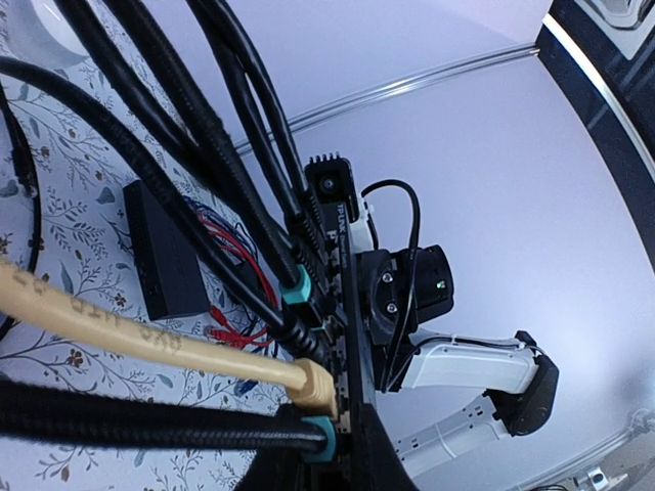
Is point x=213, y=144 nearer than 3 cm to the camera or not? Answer: No.
What's the depth of point x=81, y=57 in this frame in centimetres? Use a full sentence. Answer: Point x=81, y=57 appears at a camera distance of 26.1 cm.
Work out how far point x=623, y=241 is from point x=213, y=144. Answer in centimetres. Use a full sentence. Answer: Between point x=623, y=241 and point x=213, y=144, the distance is 97.4 cm.
Work out whether point x=332, y=410 or point x=620, y=150 is the more distant one. Use a full sentence. Answer: Measured from the camera, the farther of point x=332, y=410 and point x=620, y=150 is point x=620, y=150.
Depth to point x=351, y=384, please. Answer in centimetres. Use a full sentence. Answer: Point x=351, y=384 sits 10.4 cm from the camera.
which one is more distant point x=623, y=241 or point x=66, y=347
Use a full sentence. Answer: Of point x=623, y=241 and point x=66, y=347, the one with the larger depth is point x=623, y=241.
I'm wondering how far point x=66, y=347 is from point x=351, y=384. Answer in centimetres. Use a full sentence. Answer: The distance from point x=351, y=384 to point x=66, y=347 is 23.6 cm.
